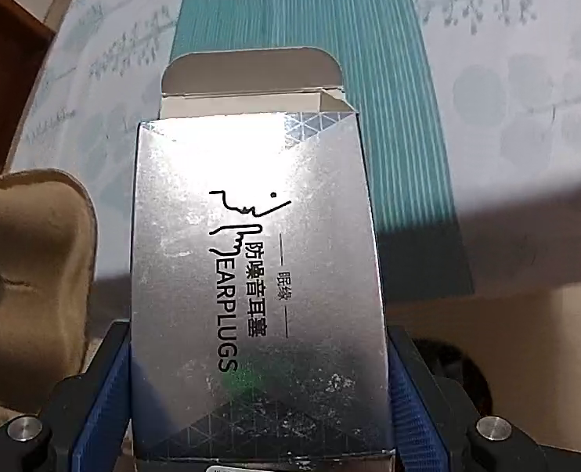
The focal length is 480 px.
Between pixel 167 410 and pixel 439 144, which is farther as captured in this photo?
pixel 439 144

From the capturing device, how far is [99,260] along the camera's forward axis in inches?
13.68

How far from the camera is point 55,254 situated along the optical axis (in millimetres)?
172

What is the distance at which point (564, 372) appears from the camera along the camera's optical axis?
0.71 metres

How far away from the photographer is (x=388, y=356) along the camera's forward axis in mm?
102

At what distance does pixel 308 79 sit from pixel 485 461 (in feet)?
0.38

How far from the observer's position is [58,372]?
0.558 feet

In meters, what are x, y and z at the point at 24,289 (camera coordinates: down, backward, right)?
(0.022, -0.170, -0.105)

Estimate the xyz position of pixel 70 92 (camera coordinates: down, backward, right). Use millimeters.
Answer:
(-155, -469, -238)

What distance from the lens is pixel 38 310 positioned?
0.17 m

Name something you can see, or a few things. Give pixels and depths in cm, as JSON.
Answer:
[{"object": "silver earplug box", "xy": [260, 291], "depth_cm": 10.5}]

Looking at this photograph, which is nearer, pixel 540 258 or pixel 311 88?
pixel 311 88

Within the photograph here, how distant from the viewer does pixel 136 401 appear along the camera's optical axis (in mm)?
96

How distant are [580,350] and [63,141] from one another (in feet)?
2.73

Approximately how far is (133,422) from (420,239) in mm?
203

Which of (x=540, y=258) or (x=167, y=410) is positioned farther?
(x=540, y=258)

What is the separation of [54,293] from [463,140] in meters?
0.22

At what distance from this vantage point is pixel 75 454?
2.61 inches
